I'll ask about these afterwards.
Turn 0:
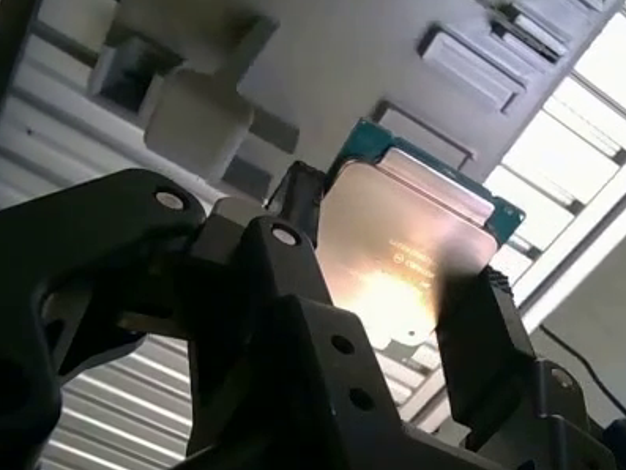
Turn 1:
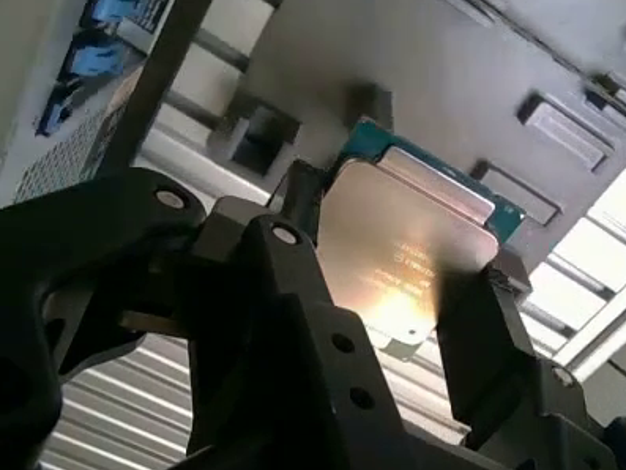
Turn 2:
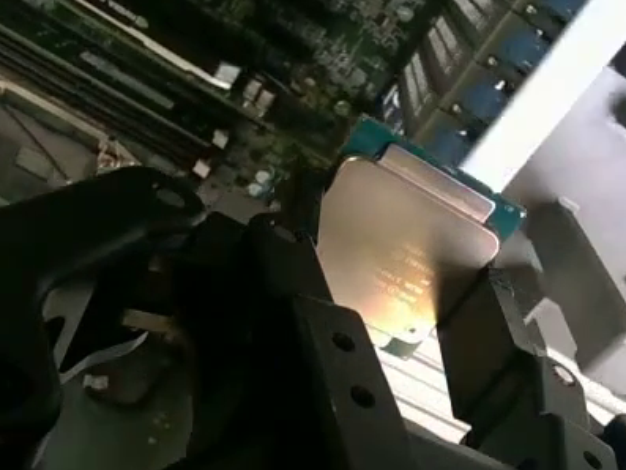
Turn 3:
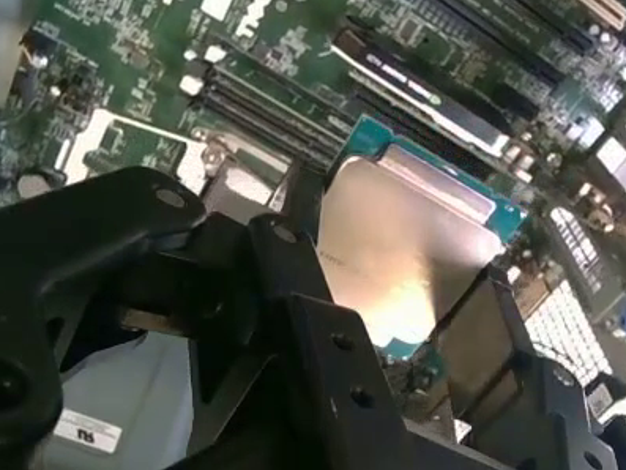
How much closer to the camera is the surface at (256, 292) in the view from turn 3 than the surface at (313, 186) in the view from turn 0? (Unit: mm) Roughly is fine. 37 millimetres.
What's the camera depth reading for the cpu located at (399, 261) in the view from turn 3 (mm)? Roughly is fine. ~141 millimetres.
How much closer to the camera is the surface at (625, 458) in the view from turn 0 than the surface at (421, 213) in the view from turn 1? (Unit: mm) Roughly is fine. 32 millimetres.
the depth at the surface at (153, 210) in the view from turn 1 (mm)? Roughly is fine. ~103 millimetres.
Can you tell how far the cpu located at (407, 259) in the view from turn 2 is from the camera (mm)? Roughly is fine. ~144 millimetres.
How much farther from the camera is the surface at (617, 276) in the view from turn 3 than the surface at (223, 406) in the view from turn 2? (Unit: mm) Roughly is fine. 176 millimetres.
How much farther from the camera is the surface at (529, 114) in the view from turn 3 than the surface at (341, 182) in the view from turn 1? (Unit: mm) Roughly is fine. 201 millimetres.
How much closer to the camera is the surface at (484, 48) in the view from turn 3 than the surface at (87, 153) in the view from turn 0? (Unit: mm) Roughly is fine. 61 millimetres.
